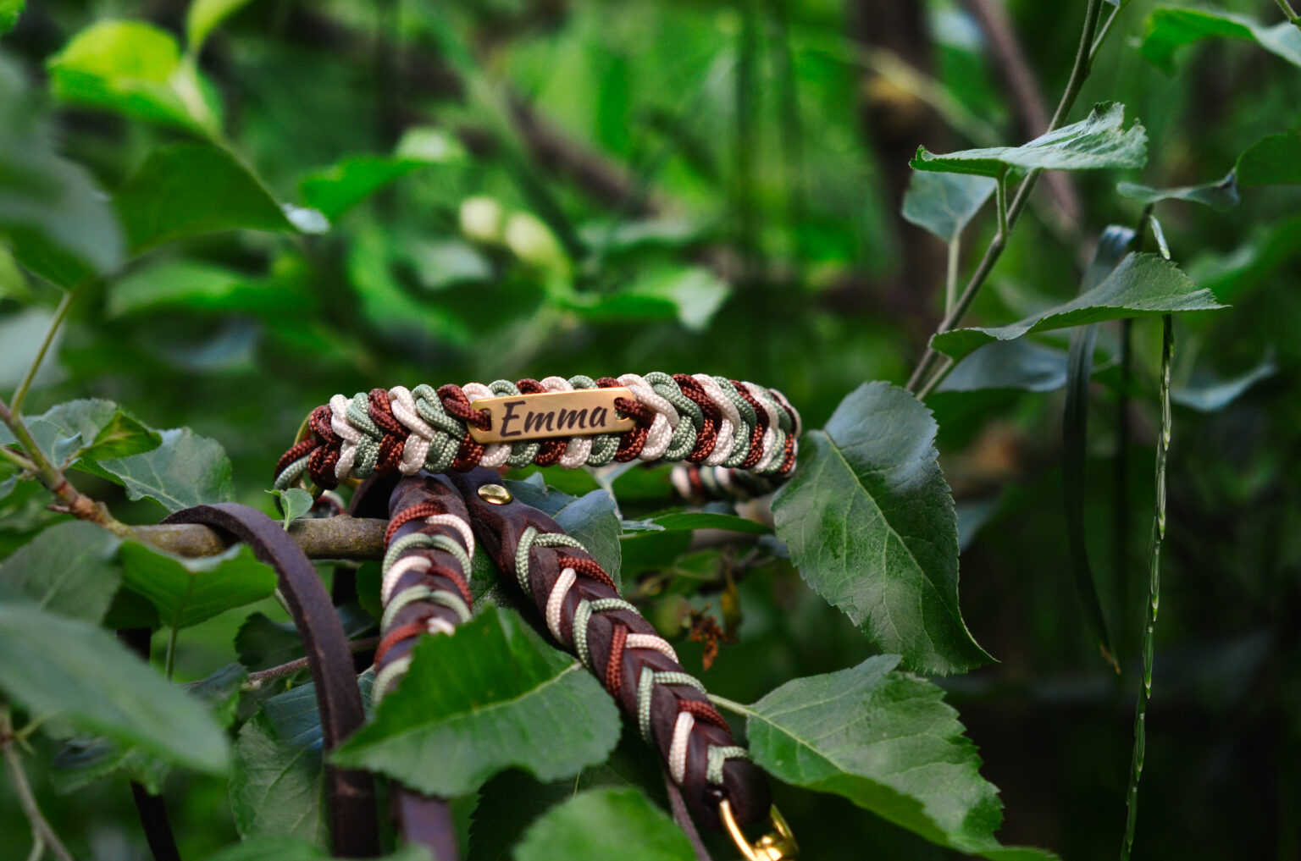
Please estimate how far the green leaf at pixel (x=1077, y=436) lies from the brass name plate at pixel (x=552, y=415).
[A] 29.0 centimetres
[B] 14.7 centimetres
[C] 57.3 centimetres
B

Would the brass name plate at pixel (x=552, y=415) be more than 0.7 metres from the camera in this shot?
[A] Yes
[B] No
B

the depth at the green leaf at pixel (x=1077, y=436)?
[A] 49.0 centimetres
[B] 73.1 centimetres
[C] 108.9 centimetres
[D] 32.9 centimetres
D

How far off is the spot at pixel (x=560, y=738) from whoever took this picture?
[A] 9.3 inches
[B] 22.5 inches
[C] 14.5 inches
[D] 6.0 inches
A

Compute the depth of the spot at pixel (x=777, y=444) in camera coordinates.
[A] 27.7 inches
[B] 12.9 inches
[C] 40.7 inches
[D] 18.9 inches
B

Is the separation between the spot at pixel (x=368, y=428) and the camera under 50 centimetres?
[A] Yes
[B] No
A

